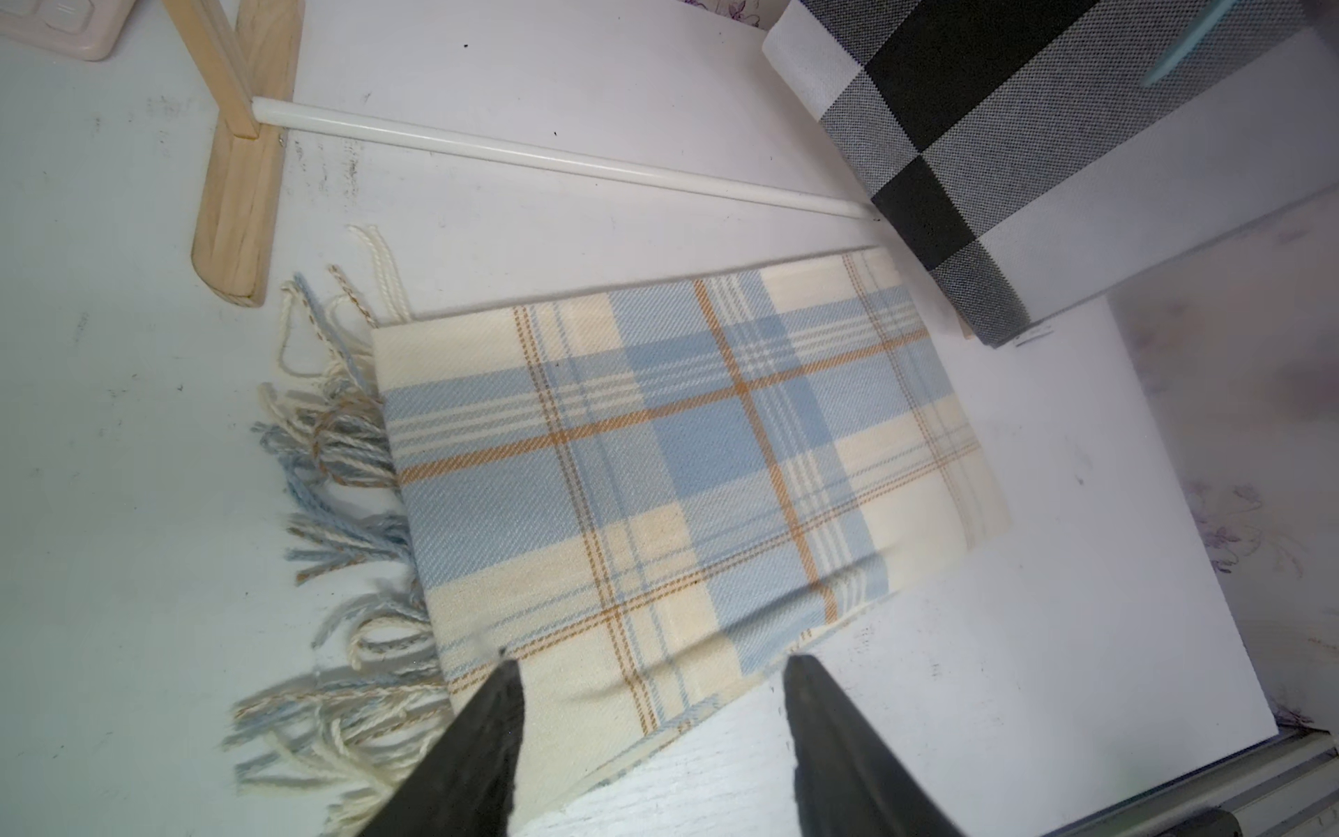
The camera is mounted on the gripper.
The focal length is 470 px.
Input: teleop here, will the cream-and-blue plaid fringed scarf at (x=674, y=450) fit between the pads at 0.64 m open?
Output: Yep.
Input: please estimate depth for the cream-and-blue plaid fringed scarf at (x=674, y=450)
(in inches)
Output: Roughly 12.1 in from the viewpoint.
